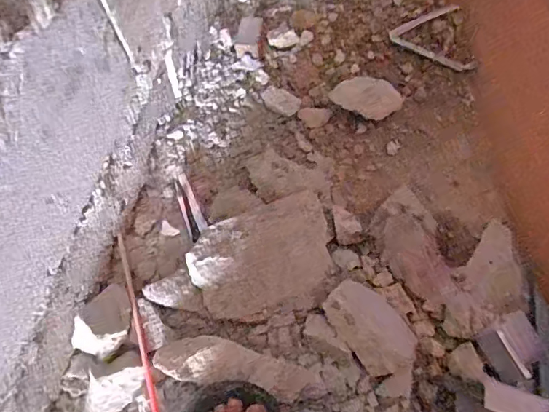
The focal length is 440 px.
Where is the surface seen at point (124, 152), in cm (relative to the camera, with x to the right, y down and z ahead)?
(-19.4, -6.9, 57.5)

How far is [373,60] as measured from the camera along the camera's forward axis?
77.3 cm

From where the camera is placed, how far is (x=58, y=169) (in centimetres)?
44.3

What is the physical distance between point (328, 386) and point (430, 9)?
0.65 m

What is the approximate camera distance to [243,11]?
2.659 ft

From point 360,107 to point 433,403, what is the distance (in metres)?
0.43

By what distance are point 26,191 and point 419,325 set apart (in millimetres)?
490

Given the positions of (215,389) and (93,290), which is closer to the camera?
(215,389)

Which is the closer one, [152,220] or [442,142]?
[152,220]

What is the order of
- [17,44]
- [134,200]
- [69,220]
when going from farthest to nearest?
[134,200]
[69,220]
[17,44]

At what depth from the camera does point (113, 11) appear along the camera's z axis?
1.536 feet

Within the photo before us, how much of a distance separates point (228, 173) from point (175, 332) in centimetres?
24.8

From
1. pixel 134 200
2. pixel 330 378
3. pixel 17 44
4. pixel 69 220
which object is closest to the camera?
pixel 17 44

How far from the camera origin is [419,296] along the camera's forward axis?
0.61 meters

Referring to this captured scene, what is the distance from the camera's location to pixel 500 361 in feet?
1.76

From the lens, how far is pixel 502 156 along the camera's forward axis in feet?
2.45

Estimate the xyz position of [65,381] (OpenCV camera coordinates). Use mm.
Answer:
(-266, 224, 565)

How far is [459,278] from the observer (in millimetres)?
640

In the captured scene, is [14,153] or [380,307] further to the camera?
[380,307]

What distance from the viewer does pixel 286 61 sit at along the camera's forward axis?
2.533 ft

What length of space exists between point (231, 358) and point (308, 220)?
0.662ft

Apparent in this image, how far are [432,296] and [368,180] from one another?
19.9 cm

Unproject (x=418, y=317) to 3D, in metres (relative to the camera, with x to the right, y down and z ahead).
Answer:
(0.193, 0.149, 0.598)
